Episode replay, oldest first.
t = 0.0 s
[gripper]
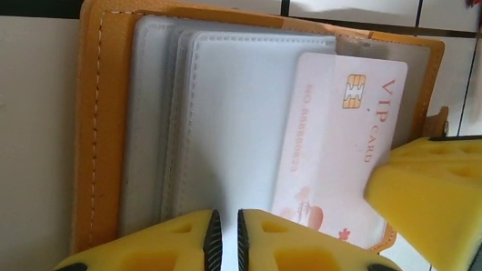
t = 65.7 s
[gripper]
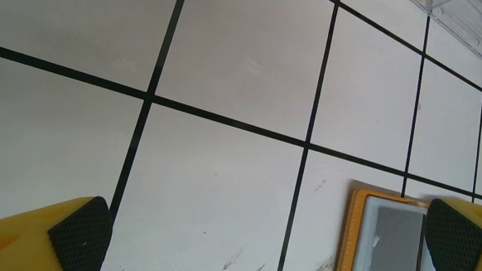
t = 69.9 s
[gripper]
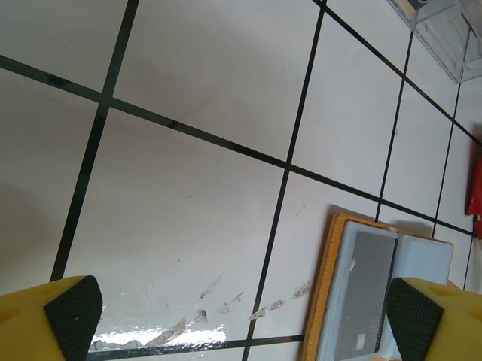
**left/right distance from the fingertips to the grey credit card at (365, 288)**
Should be 3.4 inches to the right.

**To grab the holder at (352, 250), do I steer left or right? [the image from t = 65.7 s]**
Right, as far as I can tell.

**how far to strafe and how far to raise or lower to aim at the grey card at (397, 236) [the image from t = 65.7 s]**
Go 3.6 inches to the right and 4.7 inches down.

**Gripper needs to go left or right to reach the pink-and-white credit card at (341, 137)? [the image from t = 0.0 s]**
The answer is right.

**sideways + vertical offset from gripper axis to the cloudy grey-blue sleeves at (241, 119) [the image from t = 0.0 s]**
0.1 inches to the right and 1.0 inches up.

